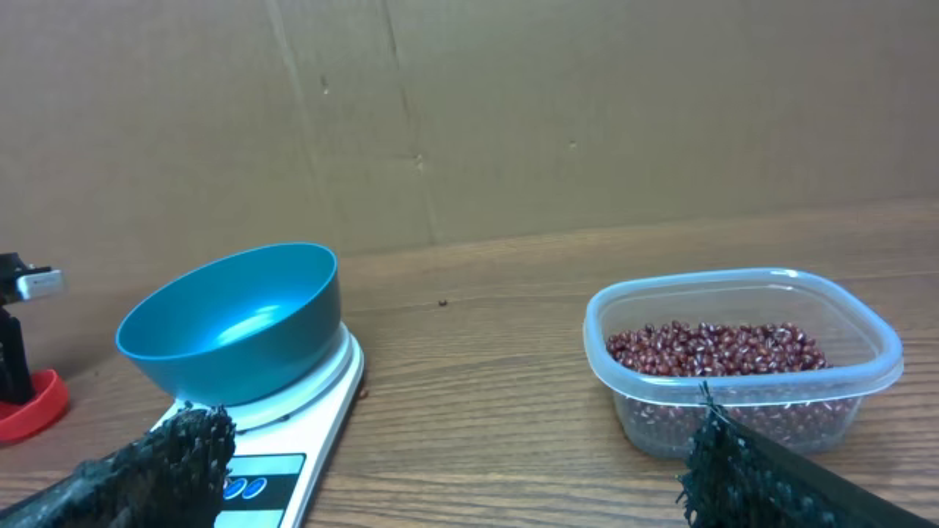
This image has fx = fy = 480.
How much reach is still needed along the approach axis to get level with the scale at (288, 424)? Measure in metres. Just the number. 0.190
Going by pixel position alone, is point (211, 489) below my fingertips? yes
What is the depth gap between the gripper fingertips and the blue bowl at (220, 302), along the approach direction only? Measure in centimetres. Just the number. 30.8
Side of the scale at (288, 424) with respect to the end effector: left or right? left
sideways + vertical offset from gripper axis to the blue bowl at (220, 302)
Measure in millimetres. left 228 / down 145
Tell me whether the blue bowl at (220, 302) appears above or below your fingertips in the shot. above
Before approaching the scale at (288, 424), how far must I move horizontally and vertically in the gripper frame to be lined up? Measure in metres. left 0.129 / down 0.178
